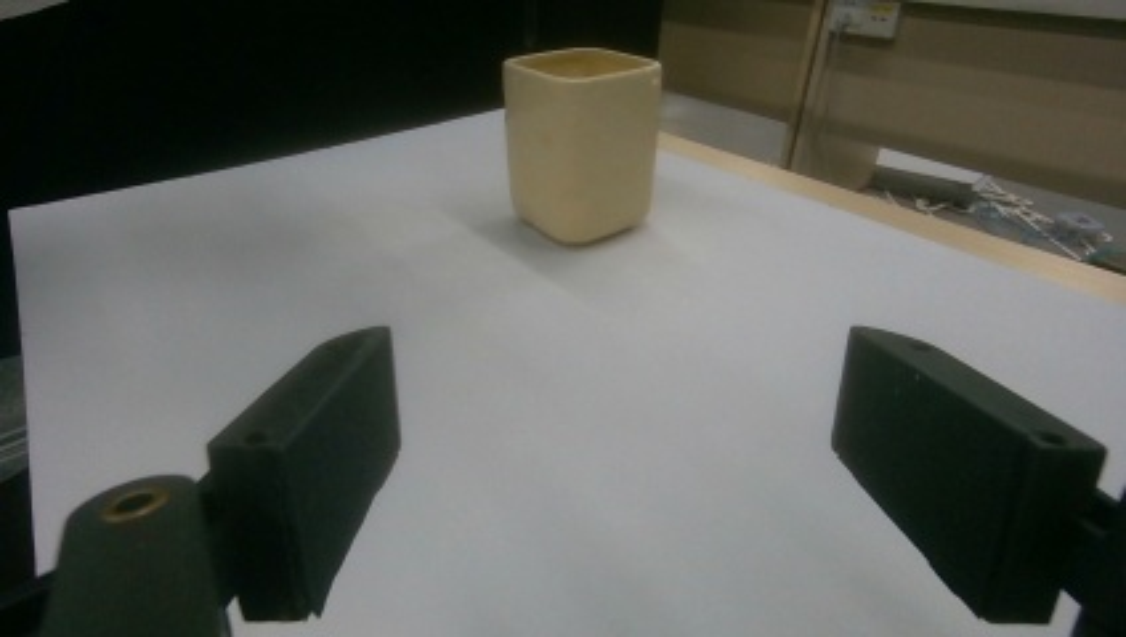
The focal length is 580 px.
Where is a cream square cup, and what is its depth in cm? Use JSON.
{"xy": [582, 144], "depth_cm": 35.3}
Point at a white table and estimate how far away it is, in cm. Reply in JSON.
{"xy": [559, 399], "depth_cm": 27.5}
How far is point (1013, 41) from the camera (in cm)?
126.4
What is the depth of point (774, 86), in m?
1.48
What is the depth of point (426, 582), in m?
0.20
